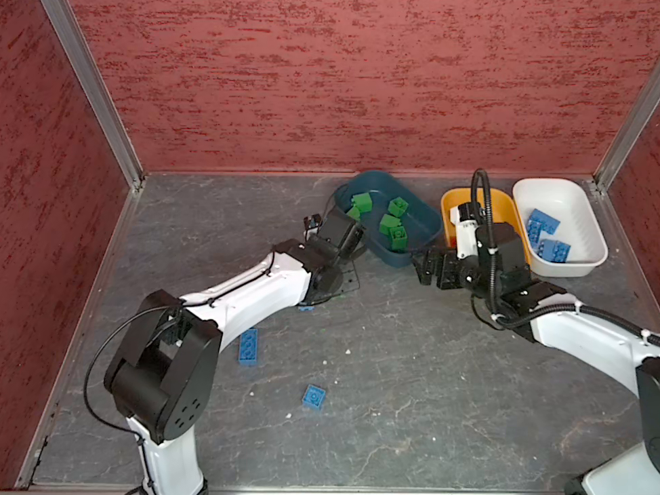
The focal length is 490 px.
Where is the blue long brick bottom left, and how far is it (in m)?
(314, 396), 0.875 m
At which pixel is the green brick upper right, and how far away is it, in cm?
(389, 224), 110.6 cm
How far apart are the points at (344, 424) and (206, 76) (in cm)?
75.6
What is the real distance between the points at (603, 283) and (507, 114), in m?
0.421
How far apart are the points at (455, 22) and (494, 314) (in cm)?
57.8
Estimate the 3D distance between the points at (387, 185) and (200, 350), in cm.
74.4
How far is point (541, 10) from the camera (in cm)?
93.1
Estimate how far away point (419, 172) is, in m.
1.263
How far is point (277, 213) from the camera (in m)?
1.168
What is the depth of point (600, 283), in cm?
104.8
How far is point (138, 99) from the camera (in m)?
1.105
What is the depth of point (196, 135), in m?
1.180
